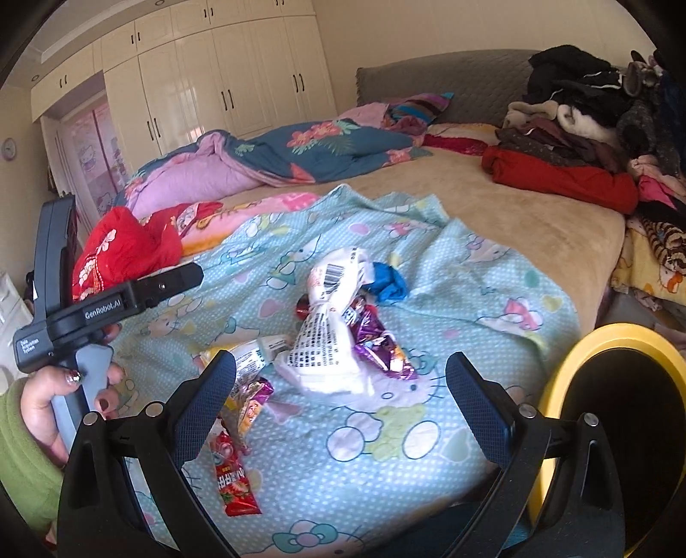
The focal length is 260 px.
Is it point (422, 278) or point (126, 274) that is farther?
point (126, 274)

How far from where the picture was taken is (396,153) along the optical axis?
3.066 feet

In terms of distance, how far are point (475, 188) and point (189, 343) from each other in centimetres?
72.5

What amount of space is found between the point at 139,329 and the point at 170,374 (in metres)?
0.155

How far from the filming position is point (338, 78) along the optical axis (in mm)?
2271

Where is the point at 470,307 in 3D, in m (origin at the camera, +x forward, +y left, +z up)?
(0.261, -0.140, -0.027)

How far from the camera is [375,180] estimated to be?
2.627 feet

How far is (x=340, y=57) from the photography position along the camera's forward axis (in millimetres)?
2036

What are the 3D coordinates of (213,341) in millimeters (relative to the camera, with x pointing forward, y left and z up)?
(314, 169, -78)

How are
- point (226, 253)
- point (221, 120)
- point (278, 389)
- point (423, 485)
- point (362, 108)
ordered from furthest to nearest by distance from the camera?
point (221, 120) > point (362, 108) > point (226, 253) > point (278, 389) > point (423, 485)

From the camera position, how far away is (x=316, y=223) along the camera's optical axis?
0.463 metres

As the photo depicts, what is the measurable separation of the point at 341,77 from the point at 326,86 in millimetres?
241

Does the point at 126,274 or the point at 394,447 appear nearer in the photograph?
the point at 394,447

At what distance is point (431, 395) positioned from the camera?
0.205 meters

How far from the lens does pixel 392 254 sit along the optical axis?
0.382 m

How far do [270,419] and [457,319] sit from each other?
0.219m

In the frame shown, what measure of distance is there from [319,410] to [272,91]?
2.962 meters

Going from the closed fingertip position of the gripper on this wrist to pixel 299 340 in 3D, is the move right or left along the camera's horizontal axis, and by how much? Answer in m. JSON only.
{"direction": "left", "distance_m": 0.035}

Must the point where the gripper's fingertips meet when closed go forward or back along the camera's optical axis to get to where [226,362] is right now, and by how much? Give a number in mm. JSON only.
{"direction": "back", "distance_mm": 26}

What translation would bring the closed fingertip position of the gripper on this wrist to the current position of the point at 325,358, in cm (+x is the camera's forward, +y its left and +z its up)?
(6.8, 1.3, -2.2)

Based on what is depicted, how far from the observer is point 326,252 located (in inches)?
16.11

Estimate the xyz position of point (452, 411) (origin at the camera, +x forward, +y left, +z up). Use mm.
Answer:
(190, -95, -110)

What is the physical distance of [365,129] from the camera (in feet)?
2.924

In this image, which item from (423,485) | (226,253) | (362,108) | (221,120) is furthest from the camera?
(221,120)

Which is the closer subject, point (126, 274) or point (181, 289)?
point (181, 289)

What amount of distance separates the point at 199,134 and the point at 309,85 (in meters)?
1.316

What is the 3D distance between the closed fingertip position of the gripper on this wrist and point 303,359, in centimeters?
8.1
